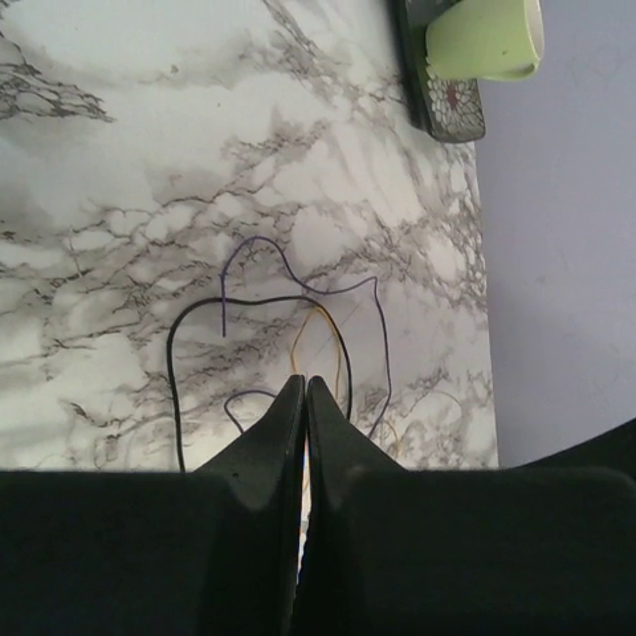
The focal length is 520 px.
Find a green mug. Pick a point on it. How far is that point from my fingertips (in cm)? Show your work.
Where the fingertips would meet: at (290, 382), depth: about 15.0 cm
Green mug: at (481, 39), depth: about 51.2 cm
Forward = object depth - fingertip depth = 51.2 - 15.0 = 36.2 cm
Right of the fingertips: about 17.5 cm
Down from the fingertips: about -29.7 cm
Straight-line distance = sqrt(forward^2 + right^2 + down^2) = sqrt(36.2^2 + 17.5^2 + (-29.7)^2) = 50.0 cm
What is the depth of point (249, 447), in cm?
9.2
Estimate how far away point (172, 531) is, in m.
0.03
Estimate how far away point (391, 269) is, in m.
0.47
